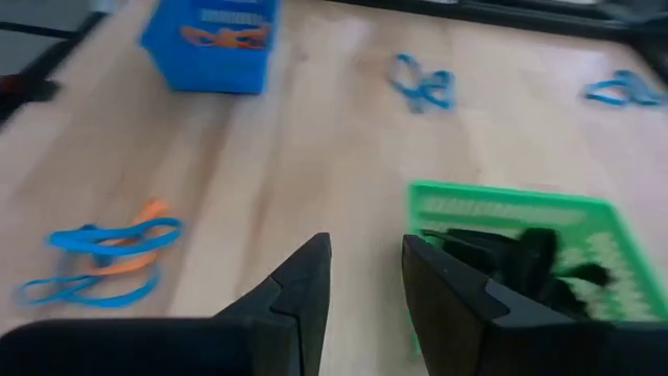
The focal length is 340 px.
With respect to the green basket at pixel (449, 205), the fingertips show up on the left side of the frame.
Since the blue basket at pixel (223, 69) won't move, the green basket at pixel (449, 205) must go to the left in the image to meet it.
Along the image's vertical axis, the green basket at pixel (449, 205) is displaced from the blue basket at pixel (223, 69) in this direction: down.
